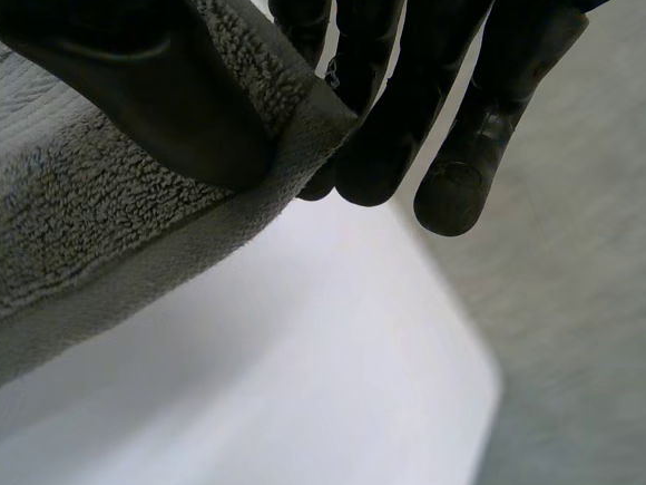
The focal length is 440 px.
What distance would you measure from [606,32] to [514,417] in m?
0.525

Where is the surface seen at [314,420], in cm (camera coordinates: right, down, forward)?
(-0.7, 15.2, 37.7)

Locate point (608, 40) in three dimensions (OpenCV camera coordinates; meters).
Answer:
(0.307, -0.217, 0.473)

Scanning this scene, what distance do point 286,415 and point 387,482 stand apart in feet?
0.431

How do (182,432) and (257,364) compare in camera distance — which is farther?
(257,364)

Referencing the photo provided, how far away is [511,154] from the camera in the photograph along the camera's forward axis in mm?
555

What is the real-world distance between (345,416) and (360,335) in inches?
3.68

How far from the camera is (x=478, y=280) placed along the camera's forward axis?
2.066ft

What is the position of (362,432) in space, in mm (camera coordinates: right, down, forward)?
(37, 177, 413)

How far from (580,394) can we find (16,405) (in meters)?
0.649

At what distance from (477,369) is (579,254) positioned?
211 mm

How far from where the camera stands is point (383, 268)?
1.880 ft

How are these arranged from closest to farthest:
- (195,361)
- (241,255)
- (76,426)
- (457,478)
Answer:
(76,426)
(195,361)
(241,255)
(457,478)

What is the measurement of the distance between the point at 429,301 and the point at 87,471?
1.555ft

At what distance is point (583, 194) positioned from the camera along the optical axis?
0.531 m

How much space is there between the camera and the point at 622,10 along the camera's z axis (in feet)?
1.511

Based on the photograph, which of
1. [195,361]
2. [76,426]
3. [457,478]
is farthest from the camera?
[457,478]

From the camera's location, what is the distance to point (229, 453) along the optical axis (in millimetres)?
309

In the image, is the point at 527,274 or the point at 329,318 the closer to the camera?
the point at 329,318

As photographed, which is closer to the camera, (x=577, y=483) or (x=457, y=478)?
(x=457, y=478)

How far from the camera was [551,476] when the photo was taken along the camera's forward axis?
668 mm

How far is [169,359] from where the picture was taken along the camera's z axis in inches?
12.04

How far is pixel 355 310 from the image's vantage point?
486mm
